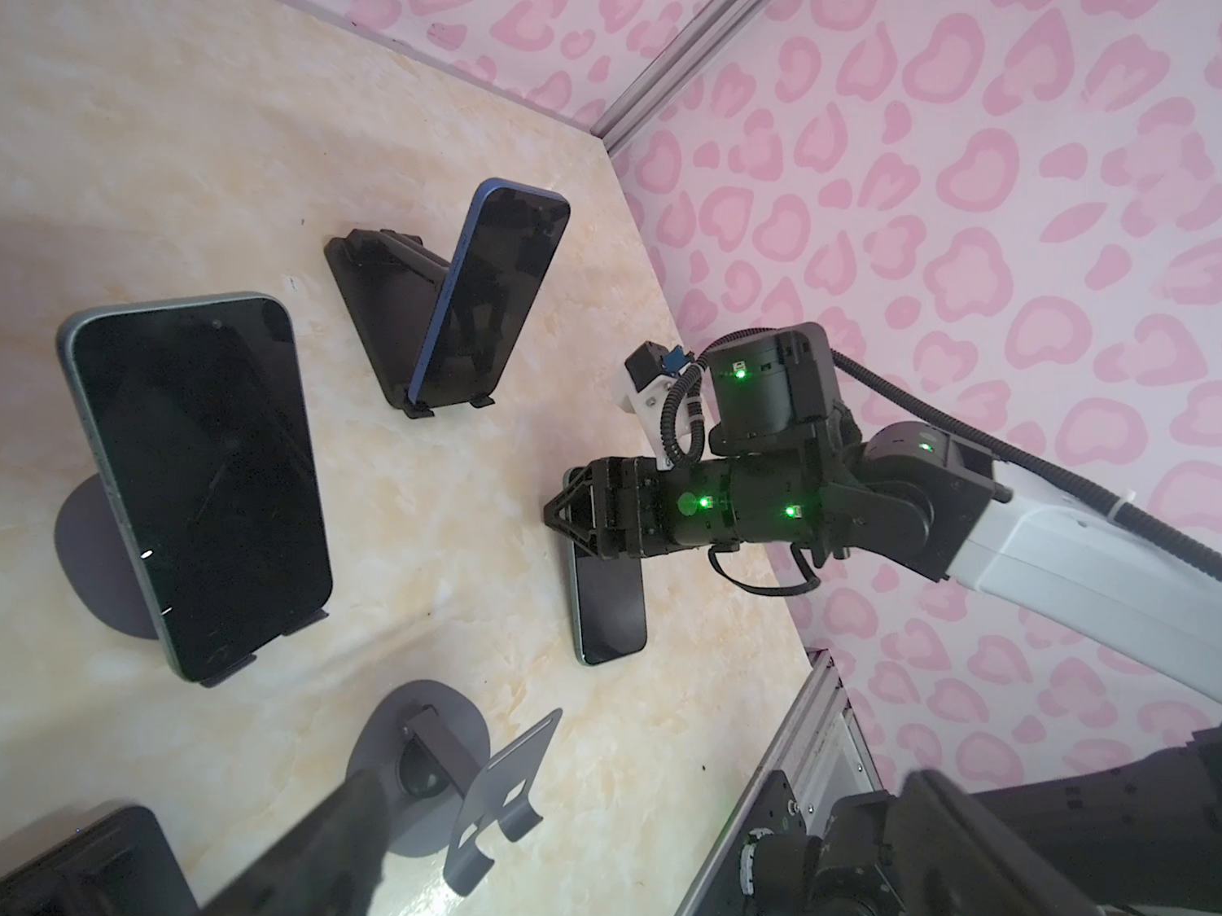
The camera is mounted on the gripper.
object length the phone at <182, 374>:
14.3 cm
line length the small grey stand at <415, 738> to the round stand at <89, 547>:
16.9 cm
the round stand at <89, 547> vs the small grey stand at <415, 738> nearer camera:
The round stand
